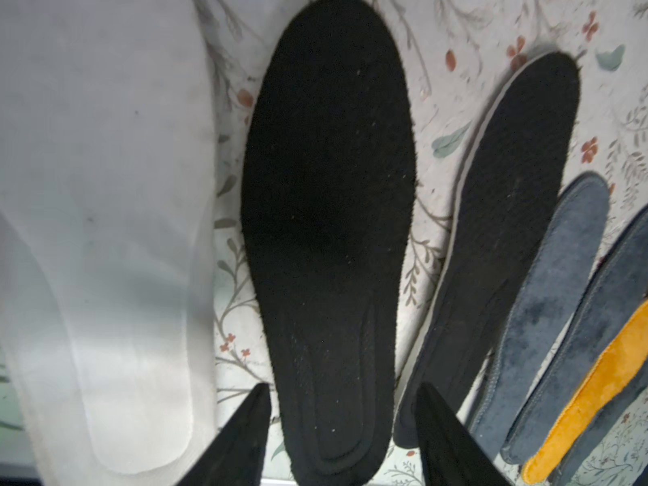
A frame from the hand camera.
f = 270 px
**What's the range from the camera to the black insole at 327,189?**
11.7 cm

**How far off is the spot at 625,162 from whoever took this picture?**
18.3 cm

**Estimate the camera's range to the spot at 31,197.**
8.8 cm

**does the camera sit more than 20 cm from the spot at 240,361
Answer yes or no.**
No

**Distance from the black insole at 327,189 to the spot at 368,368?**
9.8 cm

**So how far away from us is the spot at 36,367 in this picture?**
10.2 cm

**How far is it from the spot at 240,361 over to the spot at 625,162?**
28.7 cm

